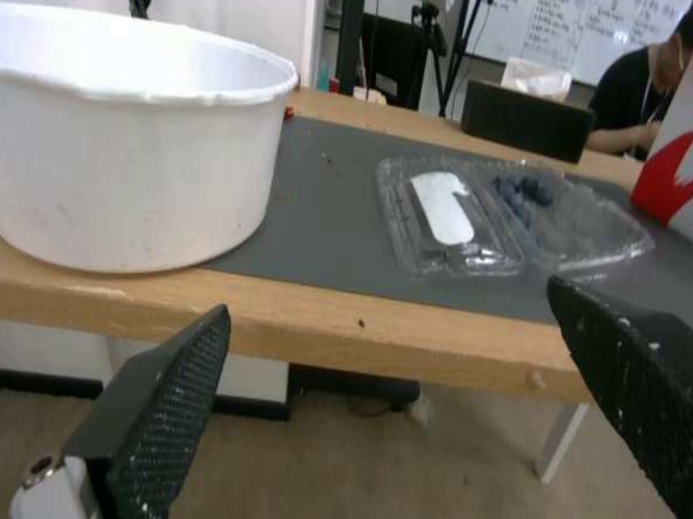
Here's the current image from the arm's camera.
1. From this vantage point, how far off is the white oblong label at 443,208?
344 mm
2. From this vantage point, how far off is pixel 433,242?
311 mm
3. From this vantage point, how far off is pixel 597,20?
2435 mm
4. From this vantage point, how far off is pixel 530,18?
2479 mm
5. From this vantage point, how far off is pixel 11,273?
219 mm
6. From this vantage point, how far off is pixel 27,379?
1095 mm
